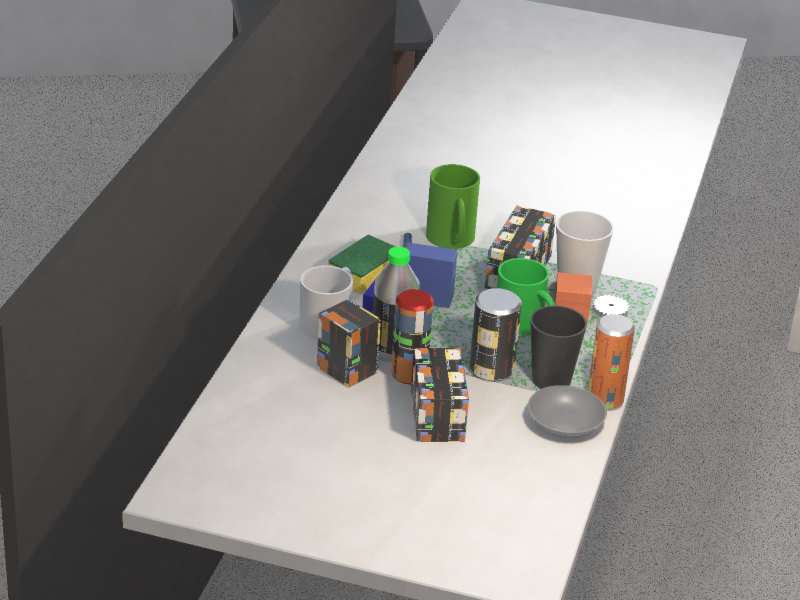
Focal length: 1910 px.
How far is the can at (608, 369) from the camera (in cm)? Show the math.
Real size ~ 12.9 cm
Edges: (604, 403), (617, 314)
Size in pixels = sqrt((617 - 604)**2 + (403 - 314)**2) = 90 px
Distance = focal length * real size / size in pixels = 1910 * 12.9 / 90 = 273.8 cm
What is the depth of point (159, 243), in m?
2.848
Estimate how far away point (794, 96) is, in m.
5.226
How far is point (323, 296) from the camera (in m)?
2.777
